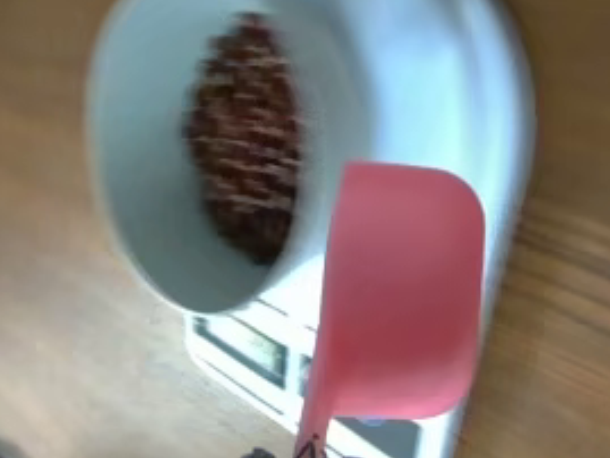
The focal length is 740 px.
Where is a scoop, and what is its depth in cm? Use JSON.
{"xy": [395, 359], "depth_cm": 11.4}
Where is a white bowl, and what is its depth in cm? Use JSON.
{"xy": [178, 7], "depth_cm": 27.2}
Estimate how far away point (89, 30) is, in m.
0.44
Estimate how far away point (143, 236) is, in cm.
29.2
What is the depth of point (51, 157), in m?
0.49
